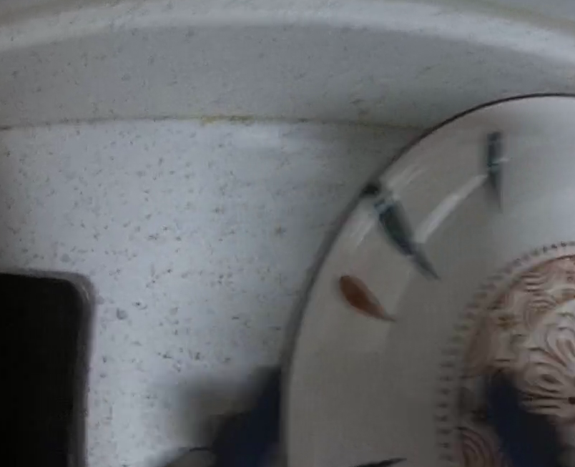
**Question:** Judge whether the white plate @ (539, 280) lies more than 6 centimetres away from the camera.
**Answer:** yes

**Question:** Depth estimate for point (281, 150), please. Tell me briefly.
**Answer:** In camera coordinates, point (281, 150) has a depth of 15.3 centimetres.

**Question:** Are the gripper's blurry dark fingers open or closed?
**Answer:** Open

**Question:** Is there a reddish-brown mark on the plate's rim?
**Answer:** Yes, there is

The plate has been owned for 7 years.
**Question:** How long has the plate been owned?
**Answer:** 7 years

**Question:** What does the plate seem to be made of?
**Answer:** The plate seems to be made of glazed ceramic.

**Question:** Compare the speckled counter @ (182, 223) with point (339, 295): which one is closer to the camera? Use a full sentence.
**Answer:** In this photo, of the speckled counter @ (182, 223) and point (339, 295), the one closer to the camera is point (339, 295).

